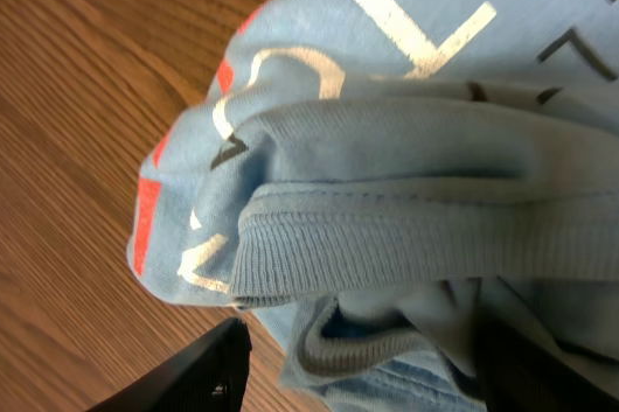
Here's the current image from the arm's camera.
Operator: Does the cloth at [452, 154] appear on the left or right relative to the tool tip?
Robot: Right.
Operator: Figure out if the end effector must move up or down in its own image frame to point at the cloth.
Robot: Up.
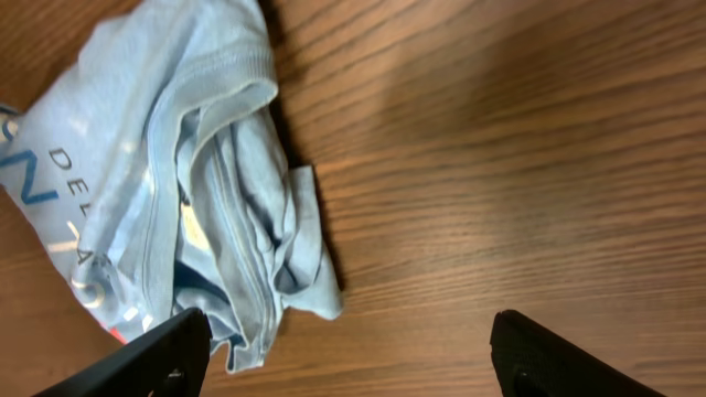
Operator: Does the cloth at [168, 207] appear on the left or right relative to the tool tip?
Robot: Left.
